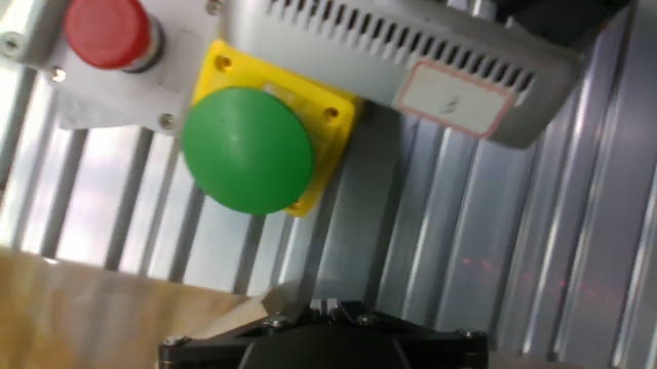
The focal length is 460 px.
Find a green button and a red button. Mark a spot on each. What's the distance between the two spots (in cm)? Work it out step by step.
Green button: at (247, 148), depth ≈ 19.7 cm
Red button: at (106, 24), depth ≈ 21.8 cm
Offset across the image ≈ 9.2 cm
Depth offset = 21.8 - 19.7 = 2.1 cm
Distance = √(offset across the image² + depth offset²) = √(9.2² + 2.1²) = 9.4 cm
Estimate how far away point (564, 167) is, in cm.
29.7
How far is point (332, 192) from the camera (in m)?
0.293
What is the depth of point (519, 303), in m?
0.293
